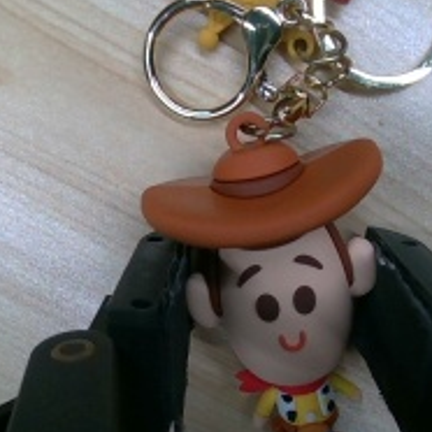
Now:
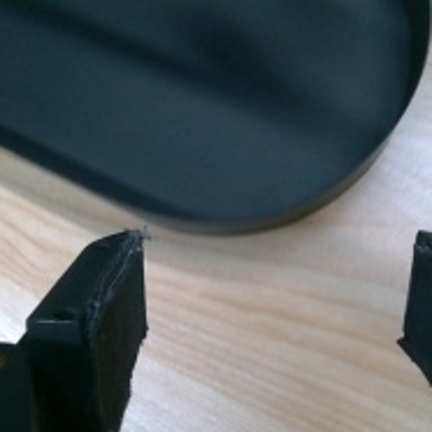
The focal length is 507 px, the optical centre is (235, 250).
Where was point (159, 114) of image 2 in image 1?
out of view
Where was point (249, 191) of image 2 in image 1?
out of view
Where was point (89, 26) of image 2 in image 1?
out of view
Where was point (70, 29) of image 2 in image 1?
out of view
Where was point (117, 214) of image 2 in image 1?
out of view
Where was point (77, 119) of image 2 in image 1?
out of view
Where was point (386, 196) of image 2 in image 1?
out of view
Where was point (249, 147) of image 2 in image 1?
out of view
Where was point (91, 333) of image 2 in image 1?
on the gripper
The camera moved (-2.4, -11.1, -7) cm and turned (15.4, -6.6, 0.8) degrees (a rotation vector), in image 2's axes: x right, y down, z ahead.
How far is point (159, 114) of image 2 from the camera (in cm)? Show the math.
In image 1: out of view, so can't triangulate
Estimated depth ≈ 20.9 cm
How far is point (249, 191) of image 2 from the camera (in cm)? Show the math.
In image 1: out of view, so can't triangulate
Estimated depth ≈ 20.1 cm
